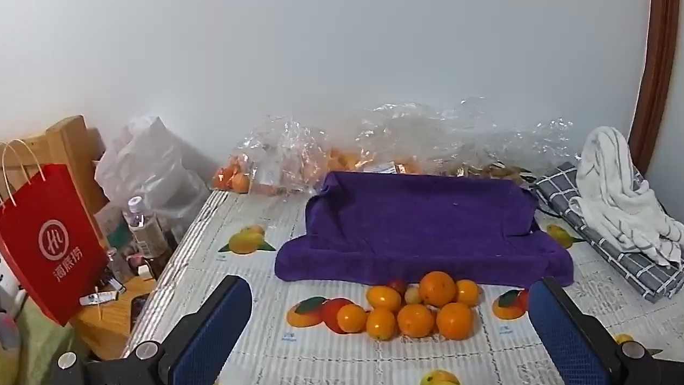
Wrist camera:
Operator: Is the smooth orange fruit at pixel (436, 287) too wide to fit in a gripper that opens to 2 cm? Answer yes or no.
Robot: Yes.
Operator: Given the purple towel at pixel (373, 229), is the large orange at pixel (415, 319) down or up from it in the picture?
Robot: Down.
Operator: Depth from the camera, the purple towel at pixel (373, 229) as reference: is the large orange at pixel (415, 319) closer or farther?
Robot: Closer.
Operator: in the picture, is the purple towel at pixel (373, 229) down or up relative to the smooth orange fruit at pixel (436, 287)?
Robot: Up.
